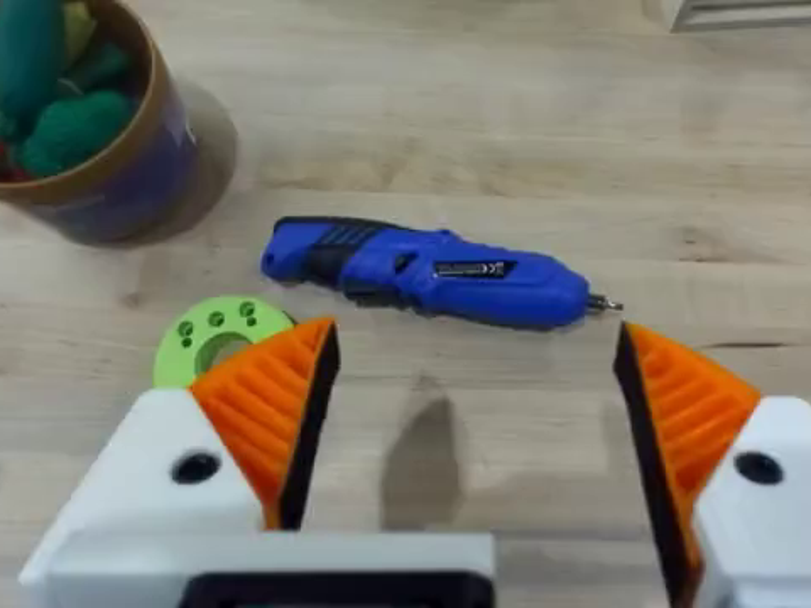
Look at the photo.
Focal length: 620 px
Planning a pinch grasp on the screwdriver: how wide is it, in centimeters? 5.3 cm
length the screwdriver please
[centimeters] 22.6 cm
Please estimate how far the bucket at (100, 201) lies from the screwdriver at (401, 267). [centimeters] 17.4 cm
